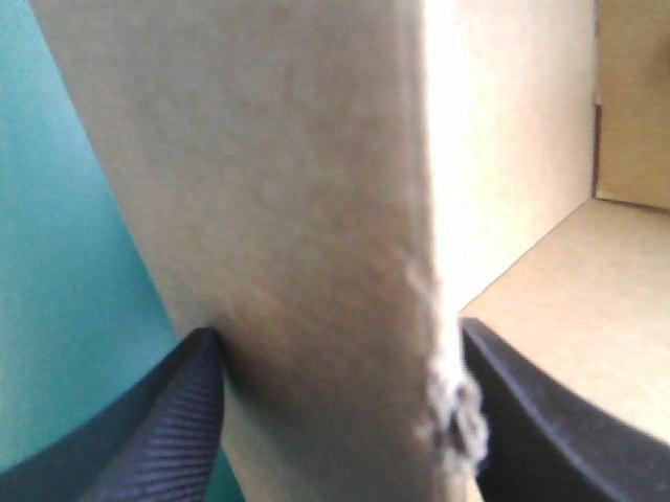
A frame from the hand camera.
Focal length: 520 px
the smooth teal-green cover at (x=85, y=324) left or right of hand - Left.
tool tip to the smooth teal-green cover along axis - 0.130 meters.
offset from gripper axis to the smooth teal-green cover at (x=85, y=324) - 0.125 meters to the left, then 0.069 meters down.
